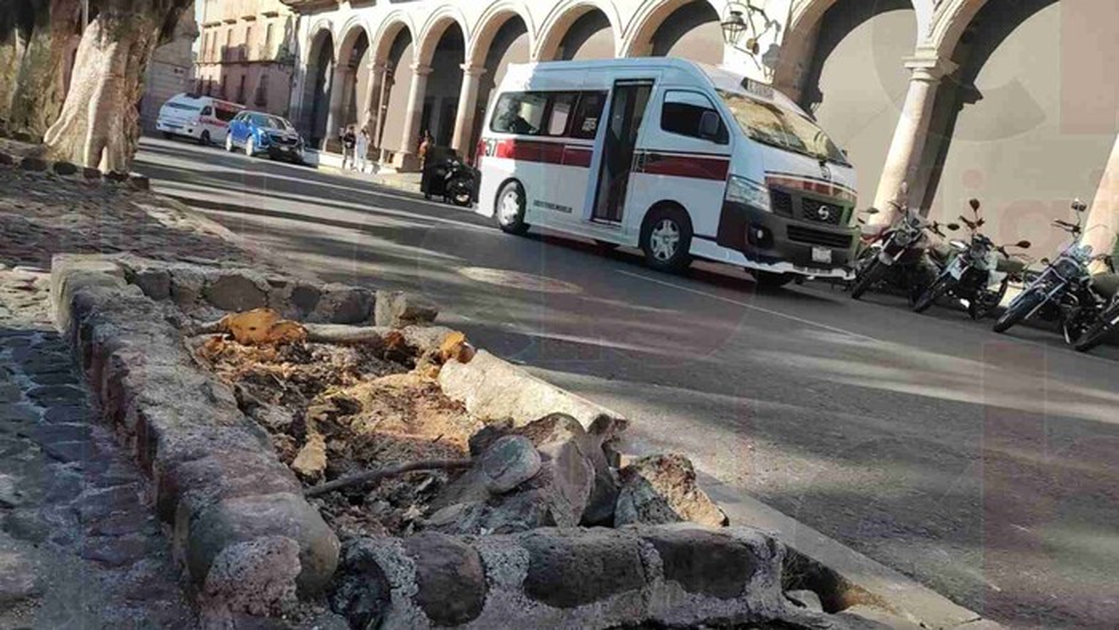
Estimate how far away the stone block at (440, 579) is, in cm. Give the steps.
Opposite edges: (443, 534), (443, 627)
Actual size ≈ 19.7 cm
Size in the image = 627 - 534 = 93 px
Focal length ≈ 910 px
Depth = focal length * actual size / size in the image = 910 * 19.7 / 93 = 192.8 cm
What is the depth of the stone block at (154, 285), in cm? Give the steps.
Opposite edges: (133, 281), (171, 281)
Actual size ≈ 19.1 cm
Size in the image = 171 - 133 = 38 px
Depth = focal length * actual size / size in the image = 910 * 19.1 / 38 = 457.4 cm
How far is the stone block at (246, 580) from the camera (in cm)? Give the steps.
Opposite edges: (205, 576), (299, 575)
Actual size ≈ 18.4 cm
Size in the image = sqrt((299 - 205)^2 + (576 - 575)^2) = 94 px
Depth = focal length * actual size / size in the image = 910 * 18.4 / 94 = 178.1 cm
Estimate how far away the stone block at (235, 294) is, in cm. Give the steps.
Opposite edges: (203, 293), (266, 293)
Actual size ≈ 32.9 cm
Size in the image = 266 - 203 = 63 px
Depth = focal length * actual size / size in the image = 910 * 32.9 / 63 = 475.2 cm
